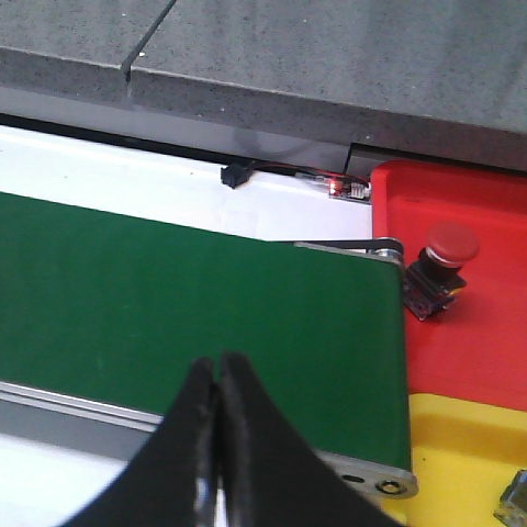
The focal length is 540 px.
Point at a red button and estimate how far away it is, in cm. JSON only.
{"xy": [452, 242], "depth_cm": 39.1}
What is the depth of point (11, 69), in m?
0.528
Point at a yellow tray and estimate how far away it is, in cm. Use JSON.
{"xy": [470, 445], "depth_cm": 35.6}
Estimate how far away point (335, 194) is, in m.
0.538
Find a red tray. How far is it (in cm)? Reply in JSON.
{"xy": [494, 350], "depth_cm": 42.0}
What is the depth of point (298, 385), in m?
0.313
